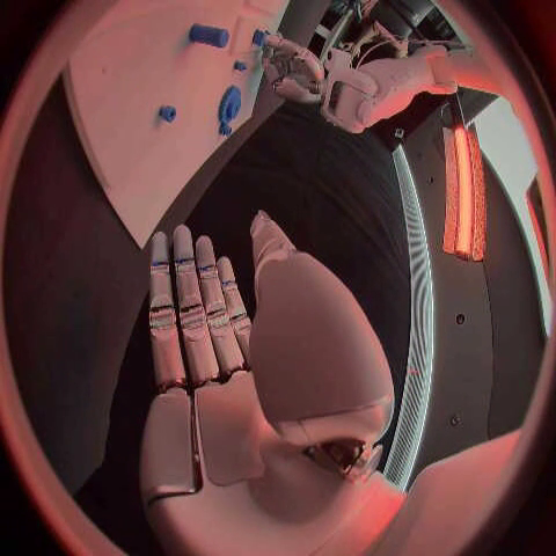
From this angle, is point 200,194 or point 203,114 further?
point 200,194

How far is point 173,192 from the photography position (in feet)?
0.69

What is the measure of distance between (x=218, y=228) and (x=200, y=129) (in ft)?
0.63

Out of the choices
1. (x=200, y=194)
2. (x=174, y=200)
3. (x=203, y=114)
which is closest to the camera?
(x=203, y=114)

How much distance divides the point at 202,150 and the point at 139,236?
16.2 centimetres

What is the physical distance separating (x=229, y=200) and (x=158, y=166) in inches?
9.56

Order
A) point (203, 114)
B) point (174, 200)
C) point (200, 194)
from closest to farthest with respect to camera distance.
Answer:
point (203, 114)
point (174, 200)
point (200, 194)

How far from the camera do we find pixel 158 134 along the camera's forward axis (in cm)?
11.7

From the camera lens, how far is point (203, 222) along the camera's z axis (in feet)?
1.11

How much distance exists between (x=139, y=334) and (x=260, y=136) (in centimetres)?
60.2

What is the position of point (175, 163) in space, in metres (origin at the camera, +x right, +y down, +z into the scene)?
(-0.146, -0.134, 0.179)

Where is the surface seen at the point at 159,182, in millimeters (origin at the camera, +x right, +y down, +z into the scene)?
(-158, -105, 165)

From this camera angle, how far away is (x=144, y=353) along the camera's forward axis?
237 mm

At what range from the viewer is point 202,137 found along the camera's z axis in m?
0.21

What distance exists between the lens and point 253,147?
45.1 centimetres

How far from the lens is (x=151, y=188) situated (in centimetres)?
15.3

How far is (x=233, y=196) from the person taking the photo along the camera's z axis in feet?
1.28

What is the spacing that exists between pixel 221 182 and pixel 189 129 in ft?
0.71

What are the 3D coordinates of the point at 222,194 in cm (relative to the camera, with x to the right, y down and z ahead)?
(-13.5, -17.5, 37.5)

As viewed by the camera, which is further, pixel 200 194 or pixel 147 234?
pixel 200 194

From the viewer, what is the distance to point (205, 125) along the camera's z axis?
19.5cm

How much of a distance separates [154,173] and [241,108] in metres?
0.24
